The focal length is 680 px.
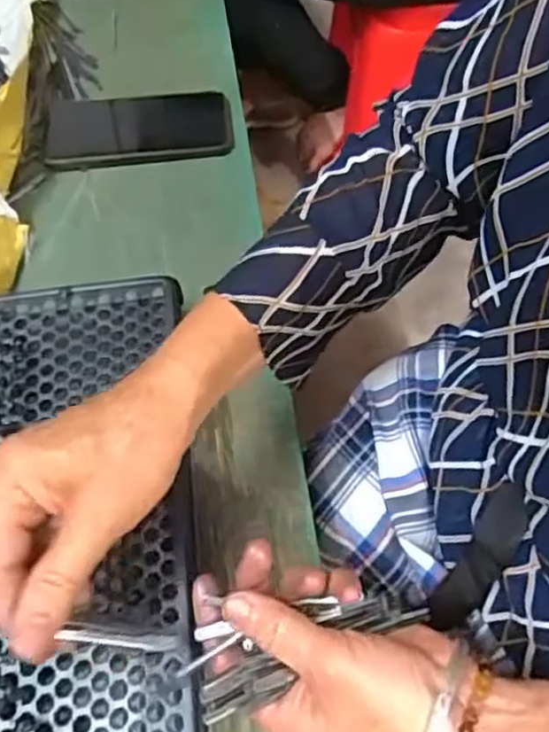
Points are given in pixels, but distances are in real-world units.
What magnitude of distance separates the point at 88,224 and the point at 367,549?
1.154ft

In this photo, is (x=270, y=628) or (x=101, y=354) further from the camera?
(x=101, y=354)

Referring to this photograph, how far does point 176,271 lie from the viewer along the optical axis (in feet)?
1.932

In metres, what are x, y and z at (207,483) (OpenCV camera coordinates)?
(-0.044, 0.077, 0.473)

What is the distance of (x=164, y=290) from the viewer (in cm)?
46.1

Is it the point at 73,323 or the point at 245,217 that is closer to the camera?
the point at 73,323

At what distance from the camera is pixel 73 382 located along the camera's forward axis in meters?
0.431

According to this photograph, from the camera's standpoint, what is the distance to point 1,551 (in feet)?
0.977

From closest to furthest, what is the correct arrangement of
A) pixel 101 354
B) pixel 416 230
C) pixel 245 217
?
pixel 416 230 → pixel 101 354 → pixel 245 217

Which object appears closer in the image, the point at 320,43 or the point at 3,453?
the point at 3,453

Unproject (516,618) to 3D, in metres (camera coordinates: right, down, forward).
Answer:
(0.145, 0.148, 0.416)

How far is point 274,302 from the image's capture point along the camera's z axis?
0.342 meters

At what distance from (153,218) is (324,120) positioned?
26.88 inches

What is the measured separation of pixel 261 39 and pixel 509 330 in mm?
814

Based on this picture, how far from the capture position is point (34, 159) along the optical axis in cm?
60.3

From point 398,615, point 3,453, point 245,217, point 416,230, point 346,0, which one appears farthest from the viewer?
point 346,0

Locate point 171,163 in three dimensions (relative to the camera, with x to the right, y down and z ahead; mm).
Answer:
(-92, -182, 597)

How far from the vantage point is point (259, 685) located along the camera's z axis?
0.325 m

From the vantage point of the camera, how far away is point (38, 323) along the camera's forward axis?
1.486 ft

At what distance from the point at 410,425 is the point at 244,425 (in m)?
0.118

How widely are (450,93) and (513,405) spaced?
0.169 m

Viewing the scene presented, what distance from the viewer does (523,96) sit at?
0.301 meters

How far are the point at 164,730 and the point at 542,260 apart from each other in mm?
286
